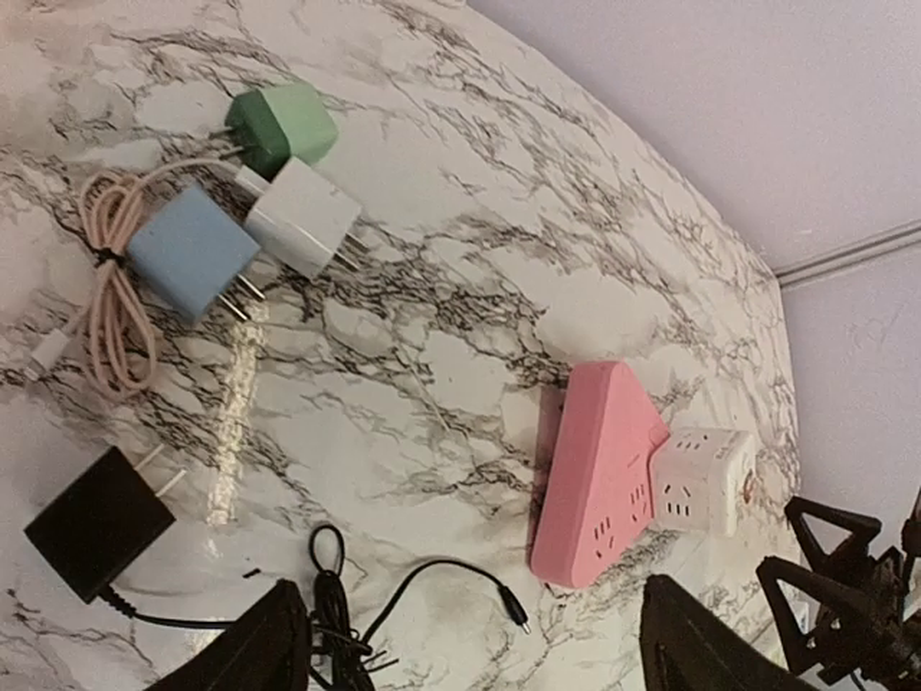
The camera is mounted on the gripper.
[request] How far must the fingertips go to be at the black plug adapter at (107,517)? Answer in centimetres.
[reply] 13.0 centimetres.
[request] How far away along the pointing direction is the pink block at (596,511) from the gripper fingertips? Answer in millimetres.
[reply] 134 millimetres.
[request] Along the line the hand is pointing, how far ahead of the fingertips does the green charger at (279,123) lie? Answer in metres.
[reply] 0.163 metres.
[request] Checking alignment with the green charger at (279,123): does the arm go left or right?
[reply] Left.
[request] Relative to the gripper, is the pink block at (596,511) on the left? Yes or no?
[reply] No.
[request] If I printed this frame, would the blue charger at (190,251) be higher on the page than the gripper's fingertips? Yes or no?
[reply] Yes.
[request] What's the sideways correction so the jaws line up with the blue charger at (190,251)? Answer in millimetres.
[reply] Left by 110 millimetres.
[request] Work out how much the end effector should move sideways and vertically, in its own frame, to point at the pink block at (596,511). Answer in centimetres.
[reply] Right by 6.9 centimetres, then down by 9.8 centimetres.
